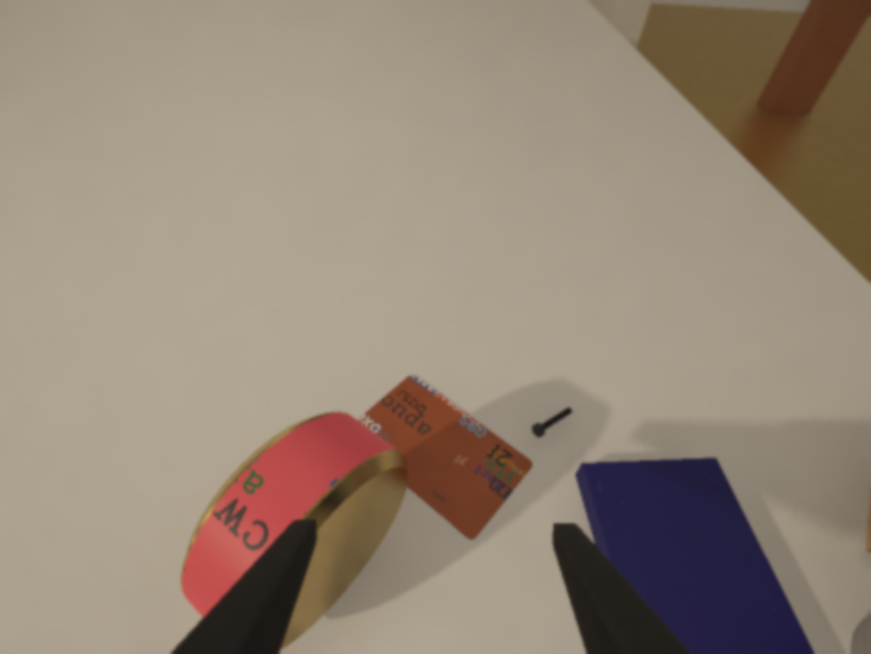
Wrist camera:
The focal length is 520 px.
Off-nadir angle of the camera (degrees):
44
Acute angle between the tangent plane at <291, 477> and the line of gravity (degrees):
88
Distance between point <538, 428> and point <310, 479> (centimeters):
14.6
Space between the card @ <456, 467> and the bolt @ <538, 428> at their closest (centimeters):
1.4
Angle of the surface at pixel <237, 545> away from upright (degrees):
54
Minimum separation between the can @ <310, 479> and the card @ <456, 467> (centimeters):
2.5
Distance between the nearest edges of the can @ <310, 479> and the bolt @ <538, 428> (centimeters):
8.7
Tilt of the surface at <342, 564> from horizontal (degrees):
90
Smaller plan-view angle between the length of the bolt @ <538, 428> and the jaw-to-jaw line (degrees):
36
